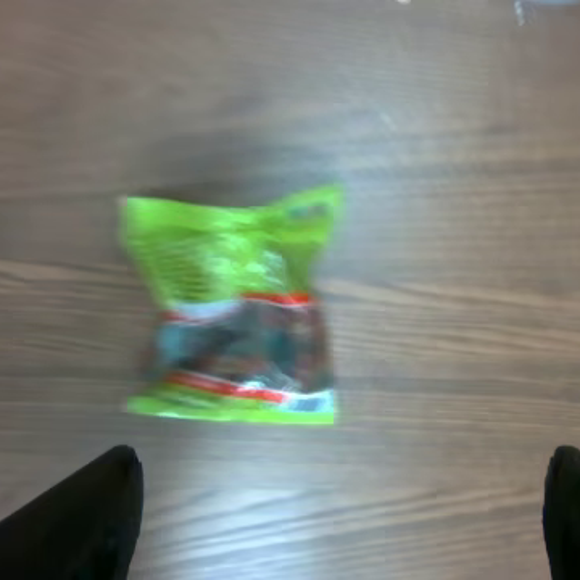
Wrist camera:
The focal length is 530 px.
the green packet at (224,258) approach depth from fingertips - 22 cm
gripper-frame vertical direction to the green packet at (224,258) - down
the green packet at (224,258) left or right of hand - left
